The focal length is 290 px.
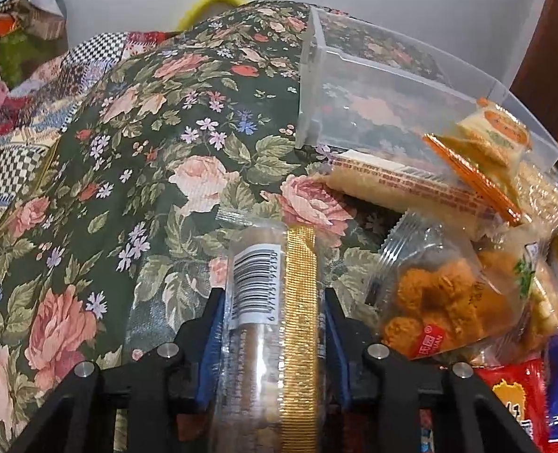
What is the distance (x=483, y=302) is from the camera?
0.091 meters

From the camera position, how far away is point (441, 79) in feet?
0.893

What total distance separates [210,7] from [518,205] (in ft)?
5.152

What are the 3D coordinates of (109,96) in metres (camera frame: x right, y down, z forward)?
(-0.203, -0.156, 0.277)

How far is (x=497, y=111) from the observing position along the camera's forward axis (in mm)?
129

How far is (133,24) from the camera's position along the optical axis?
109.8 centimetres

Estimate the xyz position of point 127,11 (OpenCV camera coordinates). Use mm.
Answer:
(-783, -1112, 1027)

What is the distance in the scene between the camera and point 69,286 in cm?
12.3

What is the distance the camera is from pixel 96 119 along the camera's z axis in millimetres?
260

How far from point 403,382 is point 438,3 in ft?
6.489

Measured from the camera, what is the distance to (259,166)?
0.189 m

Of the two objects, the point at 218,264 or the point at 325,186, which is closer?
the point at 218,264

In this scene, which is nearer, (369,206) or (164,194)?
(164,194)

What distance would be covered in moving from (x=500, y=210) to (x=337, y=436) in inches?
4.14

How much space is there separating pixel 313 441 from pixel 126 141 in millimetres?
232

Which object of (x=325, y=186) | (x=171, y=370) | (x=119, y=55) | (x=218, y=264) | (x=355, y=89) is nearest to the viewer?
(x=171, y=370)

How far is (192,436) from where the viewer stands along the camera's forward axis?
8.5cm

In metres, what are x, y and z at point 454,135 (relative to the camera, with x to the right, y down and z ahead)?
(0.079, -0.040, 0.107)

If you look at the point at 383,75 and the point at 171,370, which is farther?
the point at 383,75

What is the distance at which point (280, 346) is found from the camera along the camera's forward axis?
91 millimetres

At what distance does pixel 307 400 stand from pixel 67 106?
2.365ft

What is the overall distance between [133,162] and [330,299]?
0.540ft

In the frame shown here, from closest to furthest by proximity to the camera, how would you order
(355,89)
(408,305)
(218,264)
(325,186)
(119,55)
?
(408,305) < (218,264) < (355,89) < (325,186) < (119,55)
